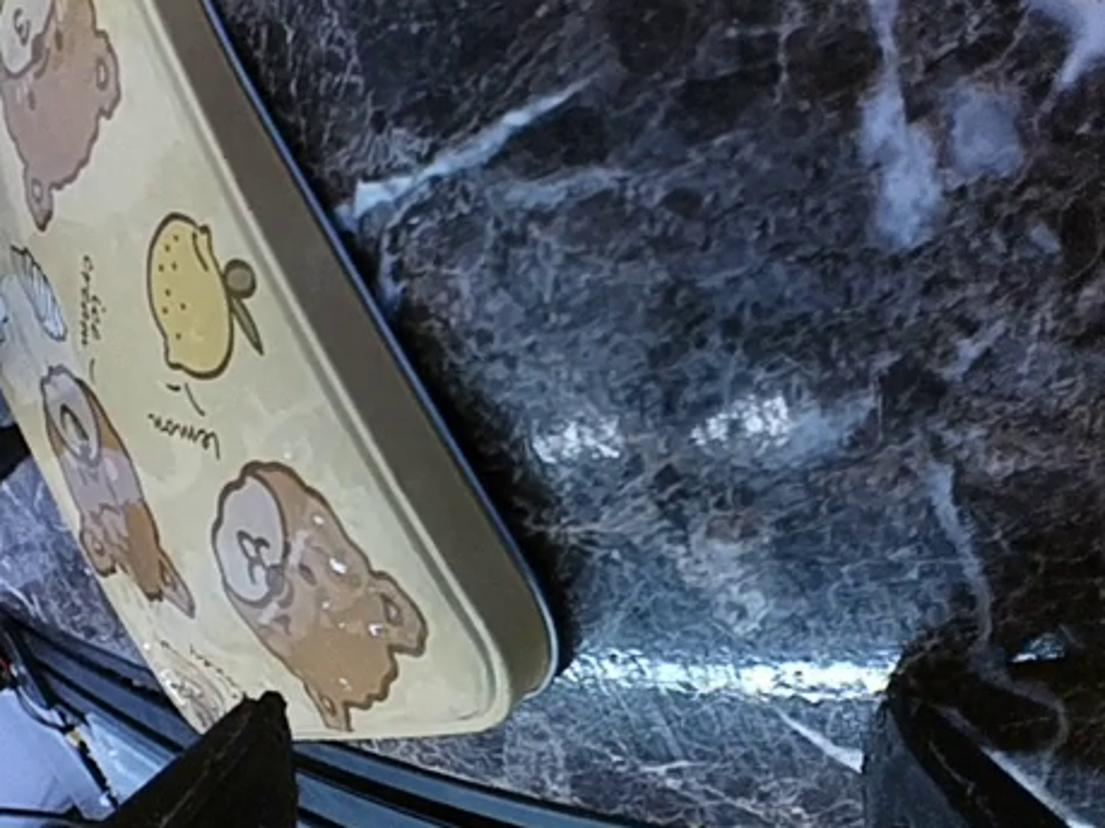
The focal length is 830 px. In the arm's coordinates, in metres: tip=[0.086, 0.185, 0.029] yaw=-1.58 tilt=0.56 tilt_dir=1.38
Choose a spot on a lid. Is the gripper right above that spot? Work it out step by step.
Lid: pixel (270, 501)
Going straight down, the gripper lands at: (668, 644)
Gap right in the picture: about -0.072 m
Gap up in the picture: about 0.006 m
Picture right, in the arm's axes = (cos(yaw), sin(yaw)) = (cos(-1.58), sin(-1.58)) = (-0.009, -1.000)
Picture up, in the arm's axes = (-sin(yaw), cos(yaw)) = (1.000, -0.009)
Move = gap right * picture right + gap up * picture up = -0.072 * (-0.009, -1.000) + 0.006 * (1.000, -0.009) = (0.007, 0.072) m
Goal = tip + move = (0.086, 0.185) + (0.007, 0.072) = (0.093, 0.257) m
Distance to move = sqrt(0.007^2 + 0.072^2) = 0.072 m
Lined up (within 0.02 m)? 0.072 >= 0.02, so no
